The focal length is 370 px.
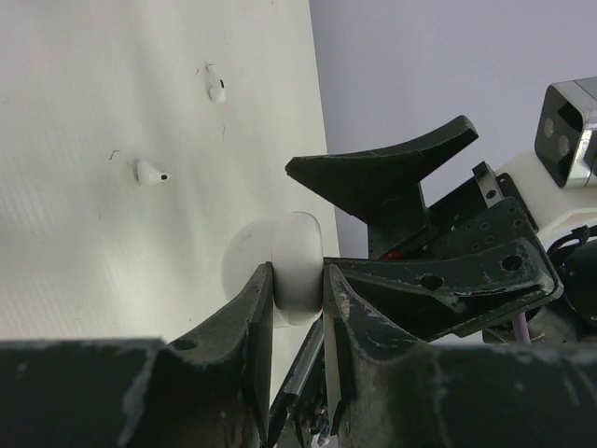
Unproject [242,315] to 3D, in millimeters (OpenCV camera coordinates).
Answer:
(-16, 23, 92)

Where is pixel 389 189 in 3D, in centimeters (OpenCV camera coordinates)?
(5.9, -2.4, 25.3)

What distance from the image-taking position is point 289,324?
15.0cm

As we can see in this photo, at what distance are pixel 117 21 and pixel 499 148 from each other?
647mm

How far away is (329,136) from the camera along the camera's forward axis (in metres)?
0.748

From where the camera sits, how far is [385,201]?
26.1 centimetres

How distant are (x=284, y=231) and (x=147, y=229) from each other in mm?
141

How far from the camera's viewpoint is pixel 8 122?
0.165 meters

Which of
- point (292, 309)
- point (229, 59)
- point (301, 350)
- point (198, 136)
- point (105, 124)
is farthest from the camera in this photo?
point (301, 350)

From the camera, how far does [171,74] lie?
273 mm

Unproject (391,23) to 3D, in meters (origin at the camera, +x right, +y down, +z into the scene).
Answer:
(0.156, -0.359, 0.650)

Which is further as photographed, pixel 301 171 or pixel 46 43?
pixel 301 171

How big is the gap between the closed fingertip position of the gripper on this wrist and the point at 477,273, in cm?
7.6

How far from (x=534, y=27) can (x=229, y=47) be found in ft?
1.733

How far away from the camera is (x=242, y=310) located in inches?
3.75

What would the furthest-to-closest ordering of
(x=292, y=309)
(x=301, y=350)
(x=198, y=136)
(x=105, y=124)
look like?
(x=301, y=350), (x=198, y=136), (x=105, y=124), (x=292, y=309)

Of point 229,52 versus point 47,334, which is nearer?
point 47,334

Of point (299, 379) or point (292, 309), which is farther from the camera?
point (299, 379)

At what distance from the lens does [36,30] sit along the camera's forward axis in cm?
17.8

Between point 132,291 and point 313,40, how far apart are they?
2.034 feet

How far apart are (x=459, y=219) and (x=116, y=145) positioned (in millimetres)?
217

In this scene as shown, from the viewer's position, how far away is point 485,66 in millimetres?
628

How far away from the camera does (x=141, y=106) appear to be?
24.3 centimetres

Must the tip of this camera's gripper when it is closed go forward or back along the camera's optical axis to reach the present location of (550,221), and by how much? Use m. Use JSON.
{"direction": "forward", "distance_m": 0.027}

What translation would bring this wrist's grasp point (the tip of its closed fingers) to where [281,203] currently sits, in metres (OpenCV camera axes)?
(-0.028, -0.044, 0.321)

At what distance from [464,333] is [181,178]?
0.725 feet

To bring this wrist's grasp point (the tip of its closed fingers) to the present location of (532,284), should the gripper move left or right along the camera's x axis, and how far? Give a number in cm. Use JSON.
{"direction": "right", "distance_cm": 9.1}
